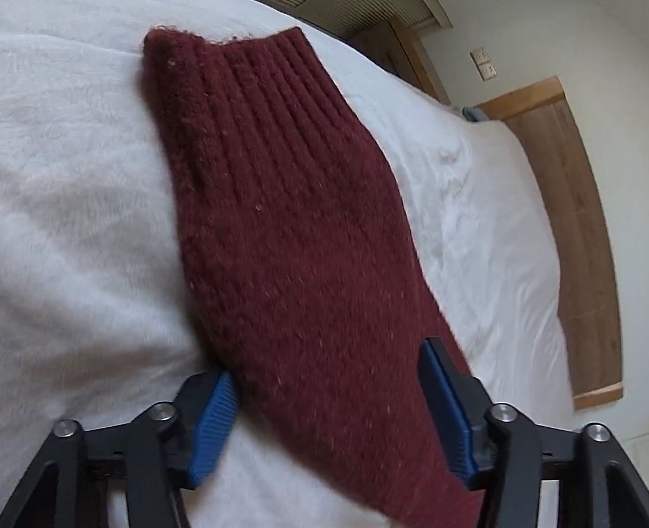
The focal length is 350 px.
**Figure out whether the spot at pixel (418,81) or the spot at pixel (440,42) is nearer the camera. Answer in a sentence.**
The spot at pixel (418,81) is closest.

**Figure out whether the spot at pixel (529,51) or the spot at pixel (436,234) is nearer the camera. Answer in a sentence.**
The spot at pixel (436,234) is closest.

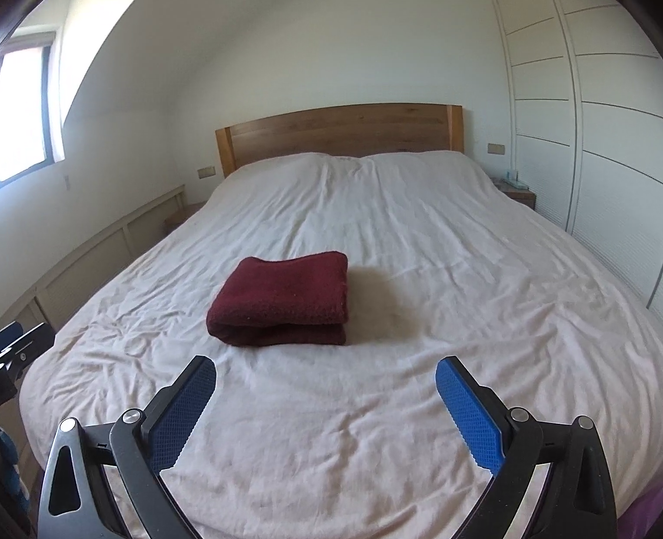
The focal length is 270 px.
**Figure out whether the spot at pixel (500,432) or the spot at pixel (426,466) is nearer the camera. Answer in a sentence.**
The spot at pixel (500,432) is closest.

**Figure out whether the spot at pixel (280,382) or the spot at pixel (503,173) is nearer the camera. Answer in a sentence.**
The spot at pixel (280,382) is closest.

